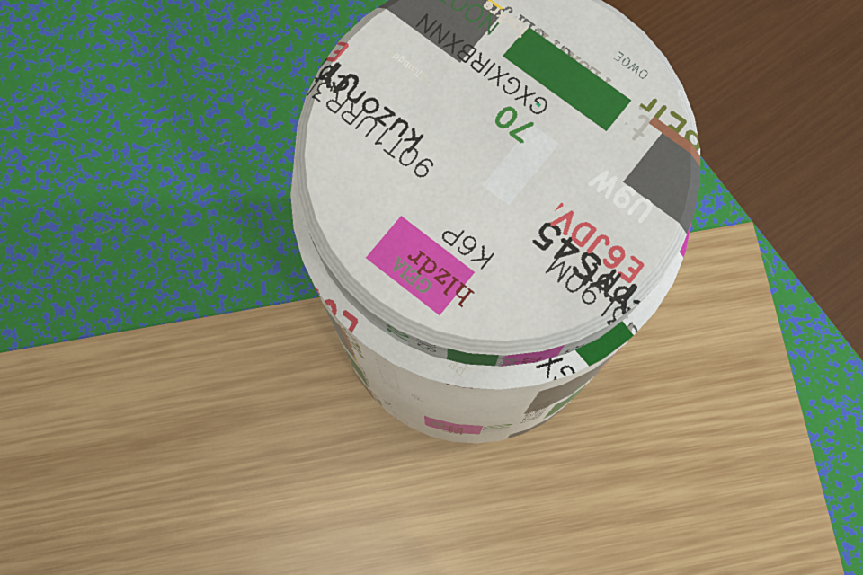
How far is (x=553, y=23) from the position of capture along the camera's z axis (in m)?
0.18

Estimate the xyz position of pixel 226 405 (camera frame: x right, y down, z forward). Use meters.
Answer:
(-0.057, 0.033, 0.296)

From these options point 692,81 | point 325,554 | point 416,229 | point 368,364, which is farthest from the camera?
point 692,81

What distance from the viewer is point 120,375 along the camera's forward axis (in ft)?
0.98

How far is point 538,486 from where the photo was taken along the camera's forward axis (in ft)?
0.95

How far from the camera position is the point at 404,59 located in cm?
17.9

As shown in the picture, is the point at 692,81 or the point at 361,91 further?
the point at 692,81

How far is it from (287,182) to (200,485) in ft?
0.29

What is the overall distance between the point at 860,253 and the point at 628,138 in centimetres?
110.1

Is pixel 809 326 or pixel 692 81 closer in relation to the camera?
pixel 809 326

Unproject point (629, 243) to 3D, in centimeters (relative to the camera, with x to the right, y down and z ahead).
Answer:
(3.2, -0.7, 17.1)

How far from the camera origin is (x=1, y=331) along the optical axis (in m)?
0.30

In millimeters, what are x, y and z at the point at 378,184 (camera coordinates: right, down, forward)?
(-9, -17, 174)

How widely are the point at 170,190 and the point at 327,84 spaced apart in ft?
0.48

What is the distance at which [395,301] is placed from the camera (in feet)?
0.56

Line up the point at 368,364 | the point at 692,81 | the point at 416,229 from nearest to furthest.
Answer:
the point at 416,229 → the point at 368,364 → the point at 692,81

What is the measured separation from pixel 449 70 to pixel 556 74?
18 millimetres

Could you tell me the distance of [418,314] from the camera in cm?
16.9

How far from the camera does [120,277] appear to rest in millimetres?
306

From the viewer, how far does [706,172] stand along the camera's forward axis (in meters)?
0.31

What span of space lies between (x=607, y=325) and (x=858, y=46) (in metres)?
1.20

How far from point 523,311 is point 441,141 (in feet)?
0.10

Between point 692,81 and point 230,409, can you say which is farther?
point 692,81
